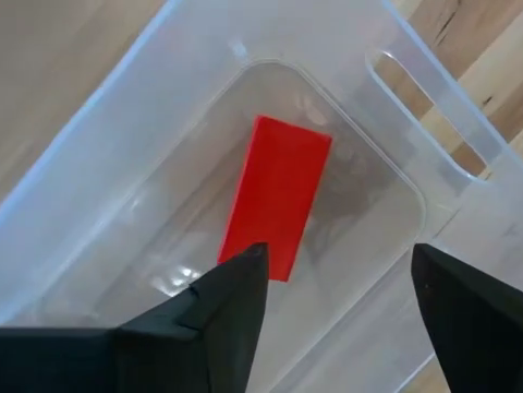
**Question:** how far ahead of the gripper tips is the red block at <277, 197> along its axis
Reply in plain English.
**Answer:** Looks like 3.3cm.

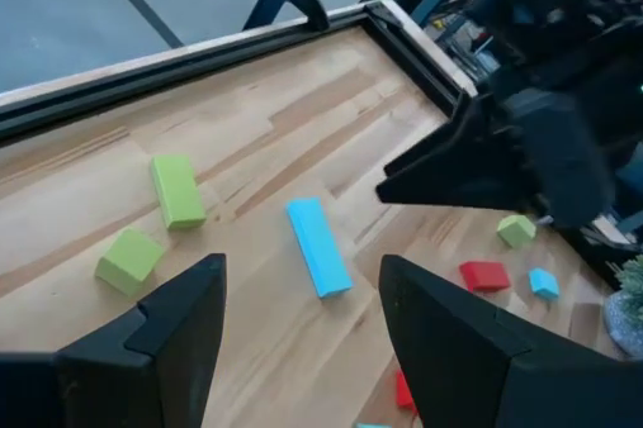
**Question:** how far ahead of the gripper tips is the red block along its axis
Reply in plain English.
**Answer:** Looks like 30.7cm.

